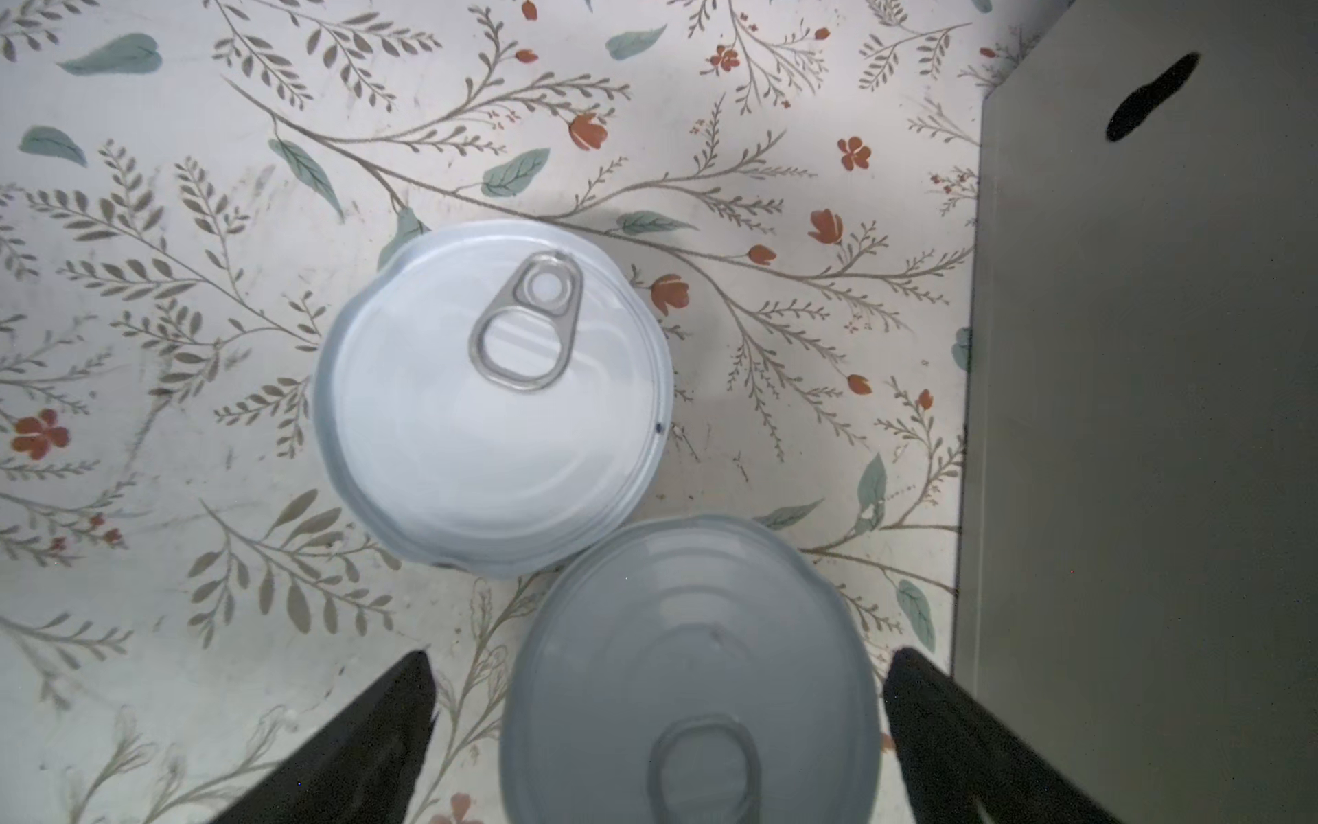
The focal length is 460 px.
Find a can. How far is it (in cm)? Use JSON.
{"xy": [491, 393], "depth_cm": 10.0}
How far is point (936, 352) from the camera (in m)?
0.187
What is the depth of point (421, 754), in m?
0.091
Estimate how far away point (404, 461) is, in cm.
9.6
